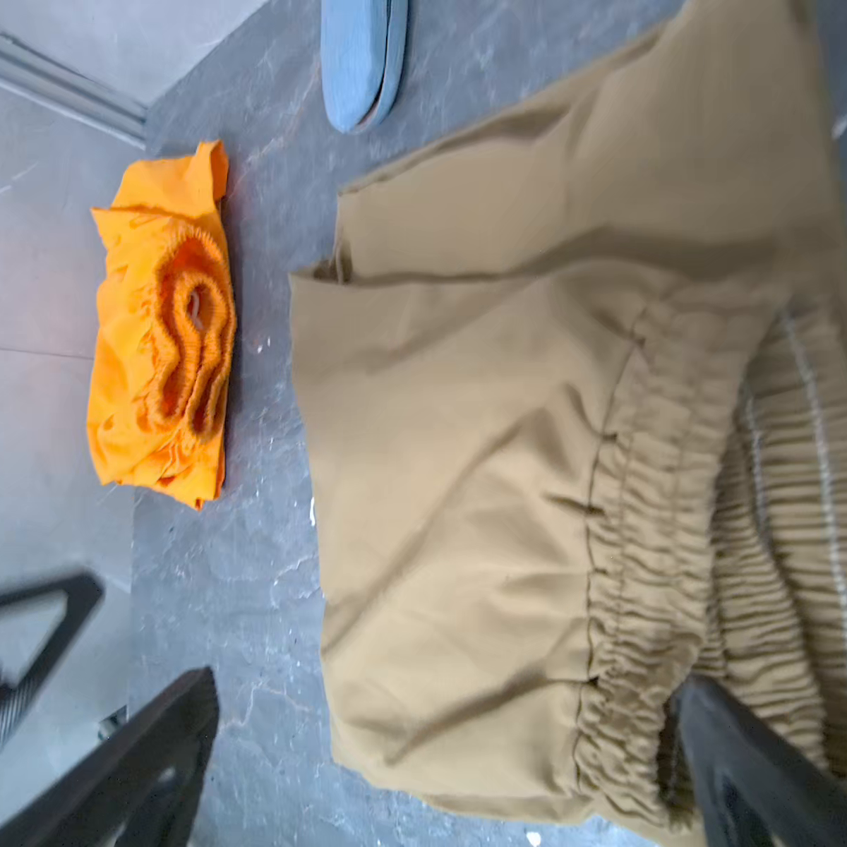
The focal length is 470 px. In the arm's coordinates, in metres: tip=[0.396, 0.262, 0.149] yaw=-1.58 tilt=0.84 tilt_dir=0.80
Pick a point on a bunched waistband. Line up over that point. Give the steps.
Bunched waistband: pixel (629, 514)
Where the gripper would land: (616, 586)
Error right in the image ~ 0.009 m
Error up in the image ~ 0.026 m
Image right, in the arm's axes = (cos(yaw), sin(yaw)) = (cos(-1.58), sin(-1.58)) = (-0.009, -1.000)
Image up, in the arm's axes = (-sin(yaw), cos(yaw)) = (1.000, -0.009)
Move = error right * image right + error up * image up = 0.009 * (-0.009, -1.000) + 0.026 * (1.000, -0.009) = (0.026, -0.009) m
Goal = tip + move = (0.396, 0.262) + (0.026, -0.009) = (0.422, 0.253) m
Length of the move = sqrt(0.026**2 + (-0.009)**2) = 0.028 m
Already lined up (within 0.02 m)? 0.028 >= 0.02, so no
